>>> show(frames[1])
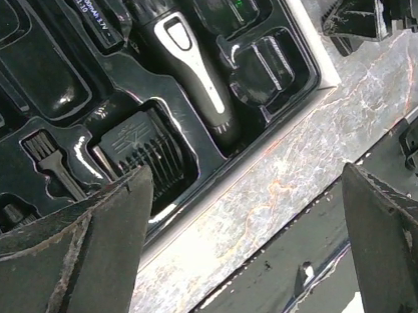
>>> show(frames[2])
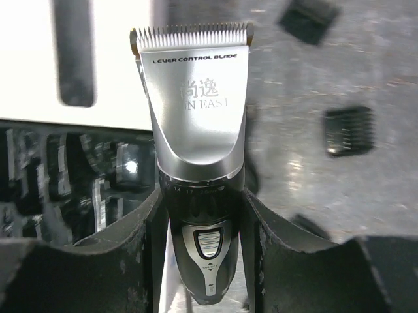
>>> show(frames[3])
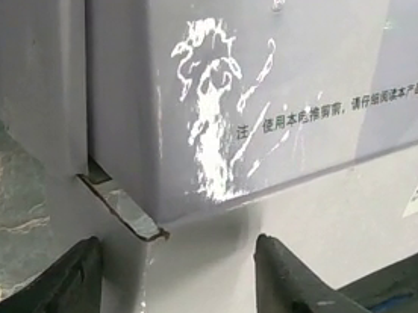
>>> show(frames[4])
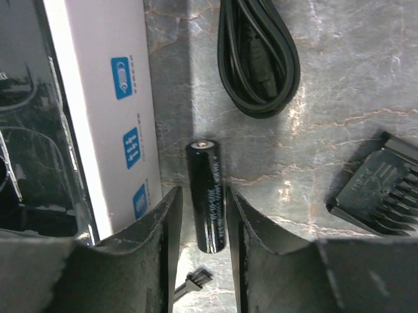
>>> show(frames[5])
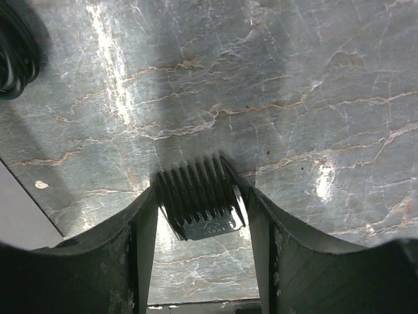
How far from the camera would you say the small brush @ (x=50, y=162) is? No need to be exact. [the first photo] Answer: The small brush @ (x=50, y=162) sits about 9 inches away.
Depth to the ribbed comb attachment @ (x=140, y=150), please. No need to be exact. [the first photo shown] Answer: Its depth is about 10 inches.
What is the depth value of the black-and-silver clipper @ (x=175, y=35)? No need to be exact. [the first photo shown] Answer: It's roughly 10 inches from the lens.
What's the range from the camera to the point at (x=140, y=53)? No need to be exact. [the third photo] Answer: Somewhere near 5 inches.
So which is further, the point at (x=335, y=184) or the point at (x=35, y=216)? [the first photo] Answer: Farther: the point at (x=335, y=184)
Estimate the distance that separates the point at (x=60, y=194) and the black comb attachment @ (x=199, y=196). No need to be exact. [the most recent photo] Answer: About 3 inches, straight-line.
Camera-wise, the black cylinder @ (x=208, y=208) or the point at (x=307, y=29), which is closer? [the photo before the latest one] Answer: The point at (x=307, y=29) is the nearer one.
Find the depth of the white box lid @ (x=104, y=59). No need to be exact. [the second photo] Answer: The depth is 10 inches.
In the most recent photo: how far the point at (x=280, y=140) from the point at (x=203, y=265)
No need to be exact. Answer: Somewhere around 5 inches.
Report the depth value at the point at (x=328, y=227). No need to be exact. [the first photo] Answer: Around 15 inches.
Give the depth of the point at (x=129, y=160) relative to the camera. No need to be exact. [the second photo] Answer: About 11 inches.
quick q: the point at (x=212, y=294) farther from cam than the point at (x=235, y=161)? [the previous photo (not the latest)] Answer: yep
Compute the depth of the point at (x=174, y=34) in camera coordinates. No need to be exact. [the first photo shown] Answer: Roughly 10 inches from the viewpoint.
